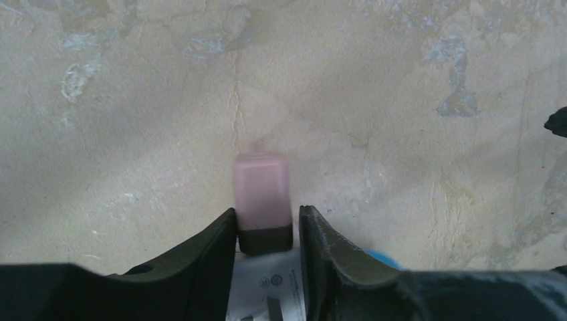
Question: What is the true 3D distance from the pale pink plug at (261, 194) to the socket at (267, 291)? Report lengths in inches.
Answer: Around 1.8 in

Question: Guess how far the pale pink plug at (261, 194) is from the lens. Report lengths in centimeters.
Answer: Around 13.0 cm

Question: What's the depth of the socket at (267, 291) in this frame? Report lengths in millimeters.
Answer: Around 135 mm

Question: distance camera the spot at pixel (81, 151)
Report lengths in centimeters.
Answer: Around 17.3 cm

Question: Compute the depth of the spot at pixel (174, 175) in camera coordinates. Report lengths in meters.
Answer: Around 0.182 m

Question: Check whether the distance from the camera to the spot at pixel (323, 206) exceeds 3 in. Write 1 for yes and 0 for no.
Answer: 1

